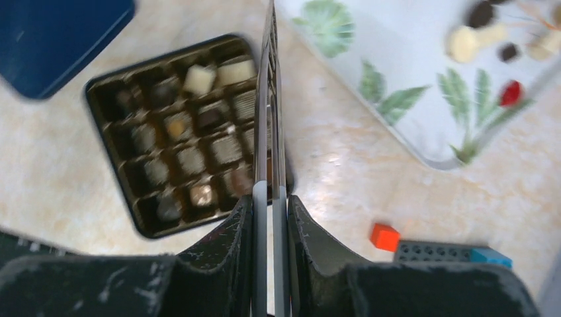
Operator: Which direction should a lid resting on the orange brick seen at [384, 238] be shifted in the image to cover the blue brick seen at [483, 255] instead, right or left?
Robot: Right
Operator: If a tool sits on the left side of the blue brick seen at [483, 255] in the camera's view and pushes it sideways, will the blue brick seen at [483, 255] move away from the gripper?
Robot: Yes
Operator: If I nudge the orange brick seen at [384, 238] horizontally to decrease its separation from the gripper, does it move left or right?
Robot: Left
